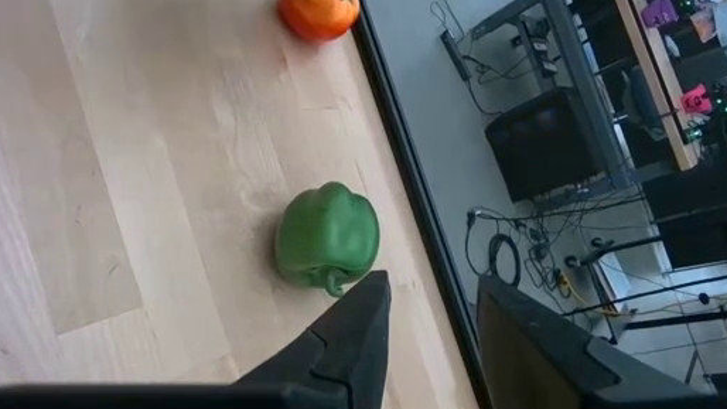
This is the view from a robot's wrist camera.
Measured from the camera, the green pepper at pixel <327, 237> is 13.3 inches away.
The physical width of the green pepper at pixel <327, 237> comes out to 3.2 inches.
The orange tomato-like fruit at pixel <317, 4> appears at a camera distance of 17.2 inches.
